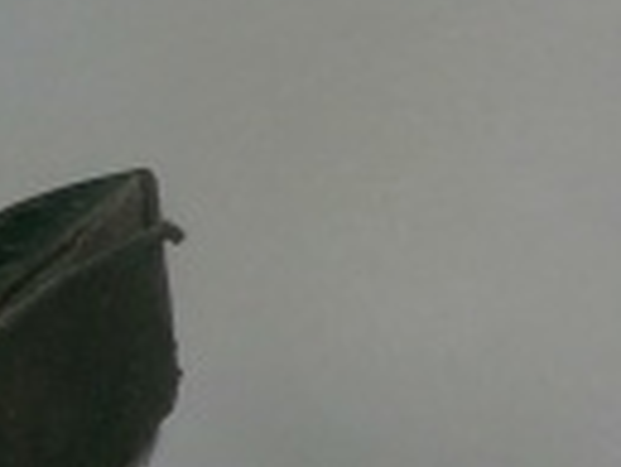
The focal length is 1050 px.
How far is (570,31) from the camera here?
0.261 m

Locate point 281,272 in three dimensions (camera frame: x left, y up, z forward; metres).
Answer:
(0.004, -0.007, 0.213)

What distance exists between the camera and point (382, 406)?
0.186 metres

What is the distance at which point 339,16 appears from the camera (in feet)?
0.907

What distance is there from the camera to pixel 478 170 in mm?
227

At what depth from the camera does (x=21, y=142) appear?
0.825ft

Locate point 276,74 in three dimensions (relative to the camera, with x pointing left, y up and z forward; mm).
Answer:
(7, 39, 260)

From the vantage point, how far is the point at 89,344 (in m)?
0.075

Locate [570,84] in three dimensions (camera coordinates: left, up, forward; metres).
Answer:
(-0.062, 0.036, 0.245)

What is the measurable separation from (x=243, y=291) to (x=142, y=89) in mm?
73

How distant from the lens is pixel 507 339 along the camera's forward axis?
0.193 meters

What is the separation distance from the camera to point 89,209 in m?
0.078

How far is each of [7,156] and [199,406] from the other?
0.284 ft

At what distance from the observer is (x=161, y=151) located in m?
0.244

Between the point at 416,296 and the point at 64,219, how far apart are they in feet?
0.433

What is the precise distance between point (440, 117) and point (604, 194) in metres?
0.045
